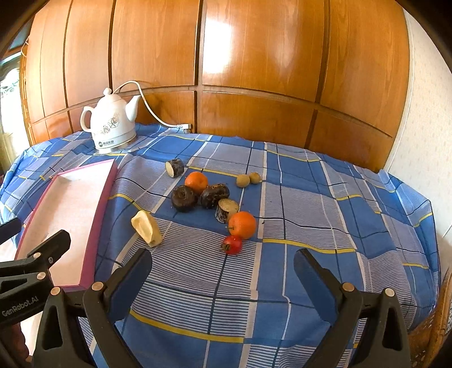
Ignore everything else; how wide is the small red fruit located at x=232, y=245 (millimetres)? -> 26
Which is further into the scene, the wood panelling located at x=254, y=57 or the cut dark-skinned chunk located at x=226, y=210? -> wood panelling
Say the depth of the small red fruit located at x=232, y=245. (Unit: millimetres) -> 213
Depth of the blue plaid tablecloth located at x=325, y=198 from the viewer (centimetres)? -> 33.1
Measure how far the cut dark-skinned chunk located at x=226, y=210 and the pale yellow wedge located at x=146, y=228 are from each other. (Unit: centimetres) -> 11.7
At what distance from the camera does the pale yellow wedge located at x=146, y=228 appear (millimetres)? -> 208
